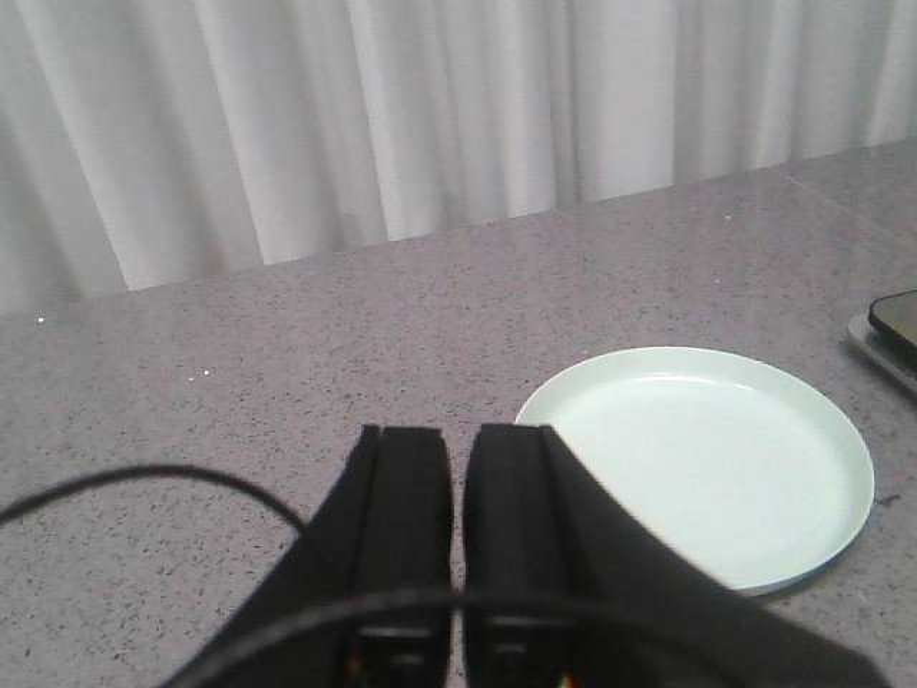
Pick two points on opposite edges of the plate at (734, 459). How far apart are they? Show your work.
Physical size ≈ 17.4 cm
Edge pixels: (604, 355), (841, 548)
Apparent size = √((841 - 604)² + (548 - 355)²) = 306 px
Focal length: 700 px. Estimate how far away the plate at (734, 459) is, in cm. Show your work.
Distance from the camera = focal length × physical size / apparent size = 700 × 17.4 / 306 = 39.8 cm
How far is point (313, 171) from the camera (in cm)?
69.5
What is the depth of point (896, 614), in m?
0.304
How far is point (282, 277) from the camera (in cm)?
68.0
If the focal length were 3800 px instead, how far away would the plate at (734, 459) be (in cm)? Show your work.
Distance from the camera = focal length × physical size / apparent size = 3800 × 17.4 / 306 = 216.1 cm
